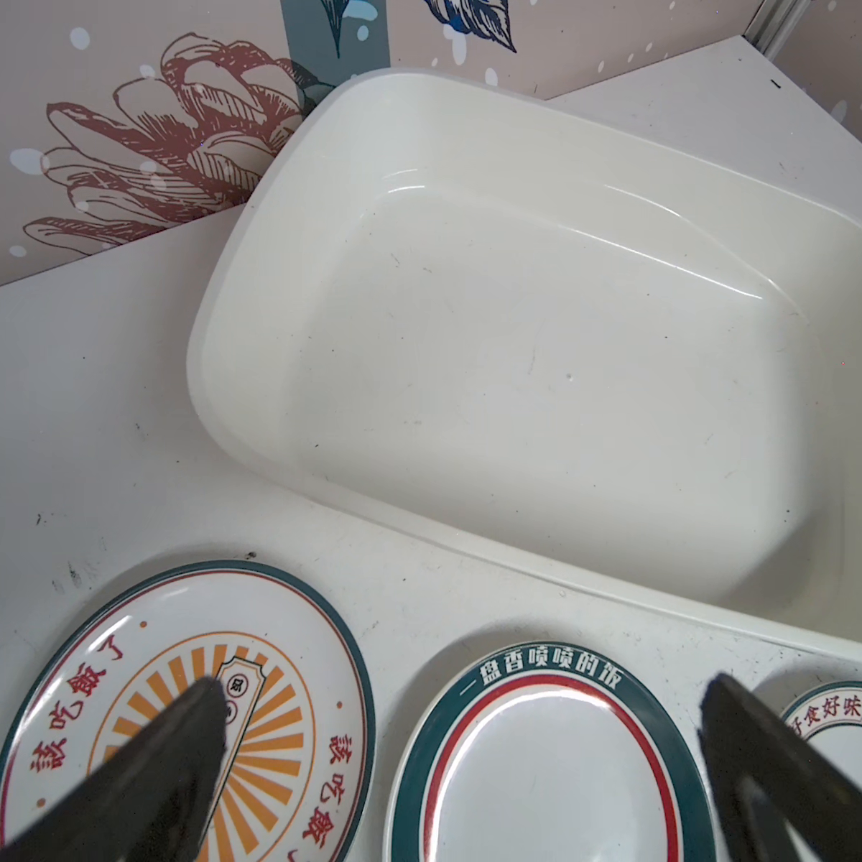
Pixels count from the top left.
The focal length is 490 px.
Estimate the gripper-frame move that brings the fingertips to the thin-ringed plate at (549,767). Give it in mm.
It needs 52 mm right, 203 mm down and 103 mm forward.
